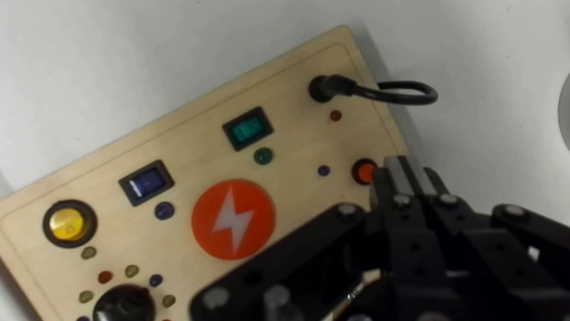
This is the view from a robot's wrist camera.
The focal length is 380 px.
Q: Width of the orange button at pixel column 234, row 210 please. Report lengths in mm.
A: About 40 mm, judging by the image.
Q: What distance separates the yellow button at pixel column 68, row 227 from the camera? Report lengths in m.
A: Somewhere near 0.175 m.
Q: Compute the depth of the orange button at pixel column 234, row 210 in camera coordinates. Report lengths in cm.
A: 18.7 cm, roughly.
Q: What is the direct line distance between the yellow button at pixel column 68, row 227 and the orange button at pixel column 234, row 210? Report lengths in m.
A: It's about 0.074 m.
